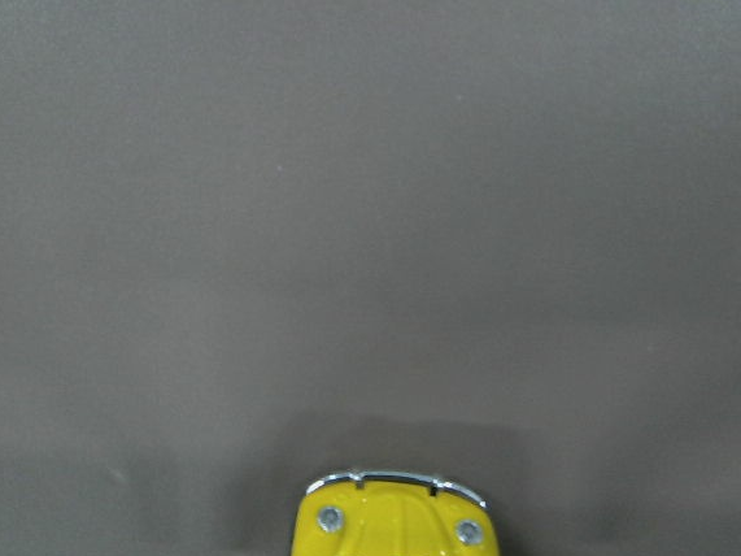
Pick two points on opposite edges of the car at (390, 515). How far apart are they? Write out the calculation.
Physical size ≈ 4.8 cm
Edges: (296, 515), (489, 515)
Apparent size = 489 - 296 = 193 px
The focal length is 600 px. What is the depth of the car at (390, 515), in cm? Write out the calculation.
Distance from the camera = focal length · physical size / apparent size = 600 · 4.8 / 193 = 14.9 cm
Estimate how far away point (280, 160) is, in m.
0.15
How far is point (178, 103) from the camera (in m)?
0.15
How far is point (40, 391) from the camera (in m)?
0.16
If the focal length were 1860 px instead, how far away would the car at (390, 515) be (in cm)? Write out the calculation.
Distance from the camera = focal length · physical size / apparent size = 1860 · 4.8 / 193 = 46.3 cm
